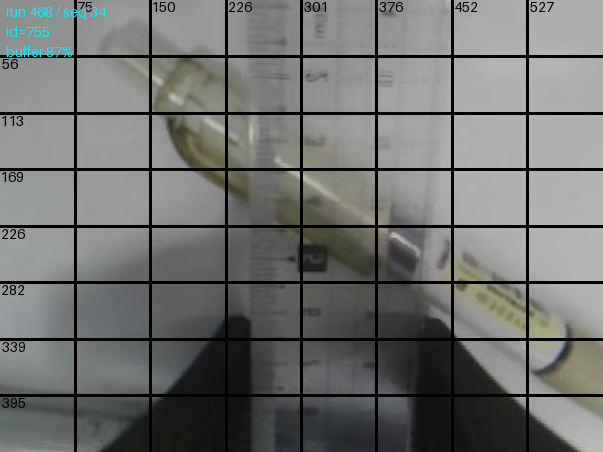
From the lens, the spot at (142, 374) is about 12 cm away.
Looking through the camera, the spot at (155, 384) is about 12 cm away.
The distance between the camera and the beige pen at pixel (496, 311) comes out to 11 cm.
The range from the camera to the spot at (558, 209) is 11 cm.
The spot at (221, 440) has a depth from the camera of 9 cm.
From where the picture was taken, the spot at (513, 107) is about 10 cm away.
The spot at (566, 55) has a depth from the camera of 10 cm.
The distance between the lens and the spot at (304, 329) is 11 cm.
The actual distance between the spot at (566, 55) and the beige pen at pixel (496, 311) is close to 5 cm.
